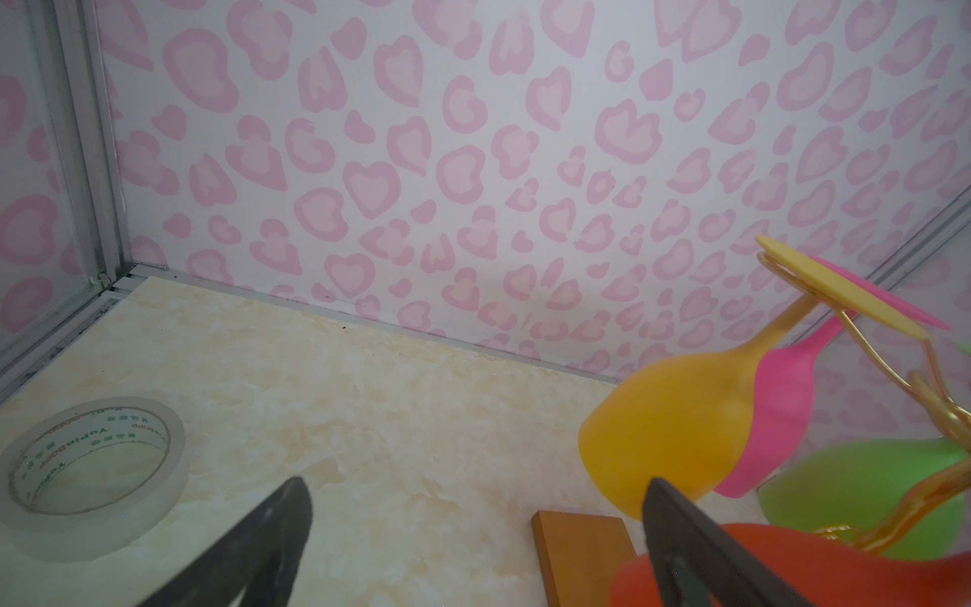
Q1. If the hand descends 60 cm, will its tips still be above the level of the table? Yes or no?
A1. no

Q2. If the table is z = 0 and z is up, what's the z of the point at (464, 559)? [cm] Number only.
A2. 0.0

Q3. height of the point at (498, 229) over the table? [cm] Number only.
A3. 18.9

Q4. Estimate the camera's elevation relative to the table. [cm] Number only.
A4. 35.7

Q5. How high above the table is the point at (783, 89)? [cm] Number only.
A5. 48.5

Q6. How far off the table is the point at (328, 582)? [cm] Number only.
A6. 0.0

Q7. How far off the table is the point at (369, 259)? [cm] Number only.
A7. 8.4

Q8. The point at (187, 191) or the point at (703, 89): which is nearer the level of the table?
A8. point at (187, 191)

